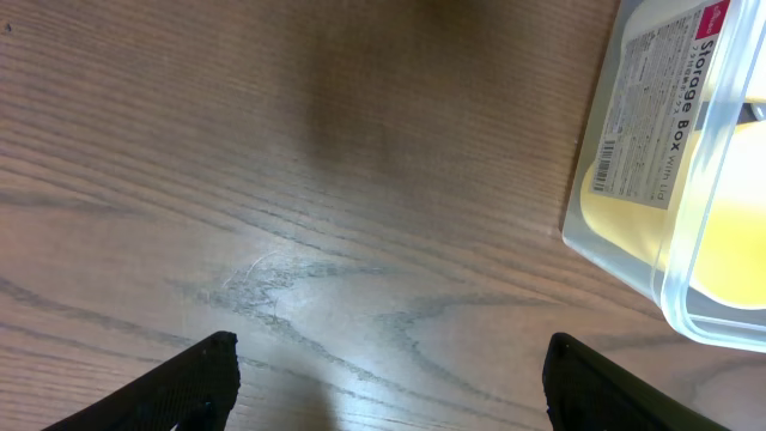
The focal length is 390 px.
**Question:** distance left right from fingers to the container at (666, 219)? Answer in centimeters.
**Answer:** 9.5 cm to the right

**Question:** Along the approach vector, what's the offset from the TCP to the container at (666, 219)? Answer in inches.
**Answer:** around 2.0 in

